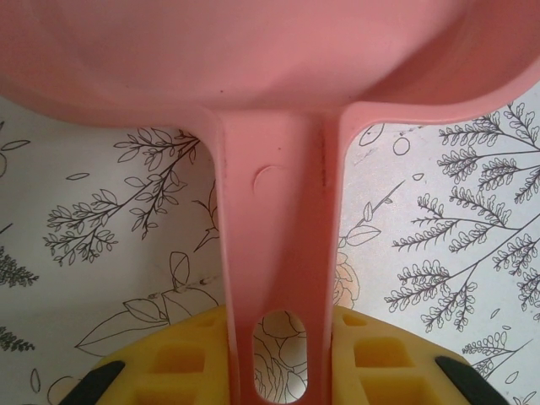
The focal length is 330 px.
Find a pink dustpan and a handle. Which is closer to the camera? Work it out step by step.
Pink dustpan: at (276, 80), depth ≈ 9.4 cm
Handle: at (278, 162), depth ≈ 6.9 cm
Compare the depths: 6.9 < 9.4
Closer: handle
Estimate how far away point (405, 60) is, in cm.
9.7
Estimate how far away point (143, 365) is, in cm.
6.4
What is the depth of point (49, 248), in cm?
9.0
